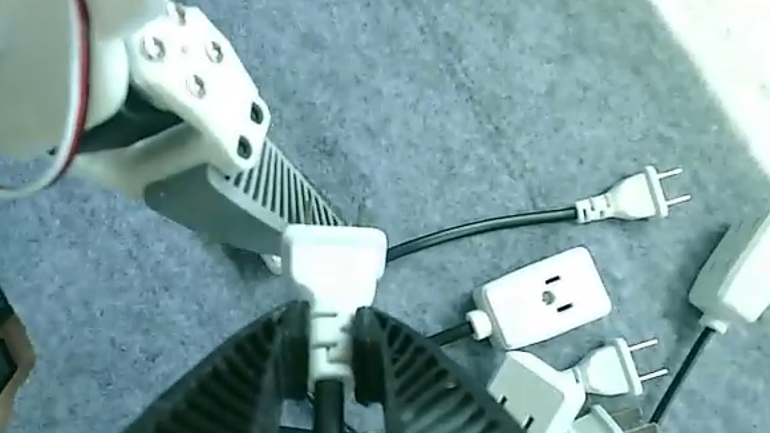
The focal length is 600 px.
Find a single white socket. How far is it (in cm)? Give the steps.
Position in the image: (537, 296)
Opposite edges: (492, 321), (601, 276)
Span in pixels = √((601 − 492)² + (321 − 276)²) = 118 px
Actual span ≈ 5.1 cm
Depth = focal length × actual span / span in pixels = 600 × 5.1 / 118 = 25.9 cm
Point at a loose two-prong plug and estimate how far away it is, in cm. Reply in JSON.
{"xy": [624, 201], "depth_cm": 27.3}
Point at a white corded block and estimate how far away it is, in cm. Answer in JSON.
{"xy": [332, 272], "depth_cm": 12.9}
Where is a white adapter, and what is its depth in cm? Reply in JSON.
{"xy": [741, 272], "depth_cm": 25.7}
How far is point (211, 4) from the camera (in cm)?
27.5
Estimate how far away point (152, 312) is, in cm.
23.9
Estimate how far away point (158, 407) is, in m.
0.09
